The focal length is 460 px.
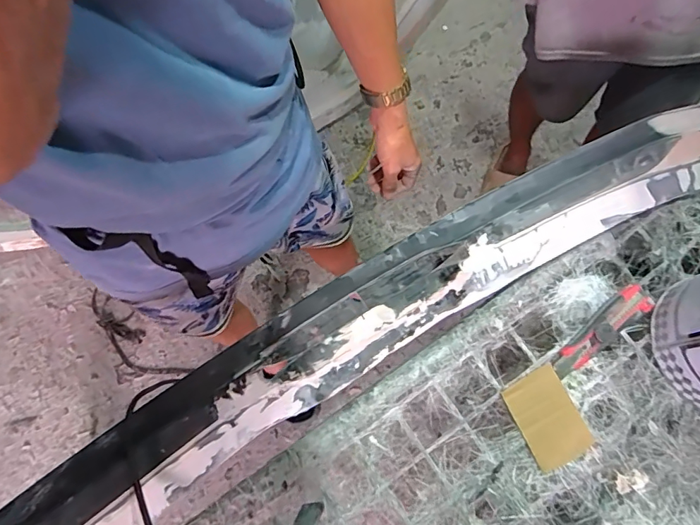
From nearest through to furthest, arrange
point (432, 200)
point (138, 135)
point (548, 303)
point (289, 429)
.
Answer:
1. point (138, 135)
2. point (548, 303)
3. point (289, 429)
4. point (432, 200)

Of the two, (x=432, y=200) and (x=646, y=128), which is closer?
(x=646, y=128)

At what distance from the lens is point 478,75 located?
158.5 centimetres

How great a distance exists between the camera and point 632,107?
852 mm

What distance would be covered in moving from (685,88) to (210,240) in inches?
32.06

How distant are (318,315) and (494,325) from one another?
0.206 m

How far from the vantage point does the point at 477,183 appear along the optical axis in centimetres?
144.5

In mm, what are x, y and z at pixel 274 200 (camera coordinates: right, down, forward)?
(-88, -72, 538)

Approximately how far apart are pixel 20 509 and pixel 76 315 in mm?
1072

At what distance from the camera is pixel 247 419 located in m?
0.454

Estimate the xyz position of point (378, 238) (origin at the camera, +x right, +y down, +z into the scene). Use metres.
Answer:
(0.088, -0.075, 1.407)

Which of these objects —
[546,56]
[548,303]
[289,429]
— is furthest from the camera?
[289,429]

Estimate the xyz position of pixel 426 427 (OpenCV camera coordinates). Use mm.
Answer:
(84, 182, 503)

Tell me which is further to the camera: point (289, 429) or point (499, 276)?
point (289, 429)

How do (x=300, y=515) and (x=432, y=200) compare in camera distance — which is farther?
(x=432, y=200)

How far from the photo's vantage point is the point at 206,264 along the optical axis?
554 millimetres

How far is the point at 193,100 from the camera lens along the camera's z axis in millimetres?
301

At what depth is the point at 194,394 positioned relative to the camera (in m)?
0.470

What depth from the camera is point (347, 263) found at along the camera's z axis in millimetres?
1088

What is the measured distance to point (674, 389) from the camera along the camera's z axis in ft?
1.688

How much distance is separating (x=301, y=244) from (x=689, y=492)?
24.47 inches

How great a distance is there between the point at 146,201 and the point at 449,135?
1326 mm

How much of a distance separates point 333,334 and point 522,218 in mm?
252
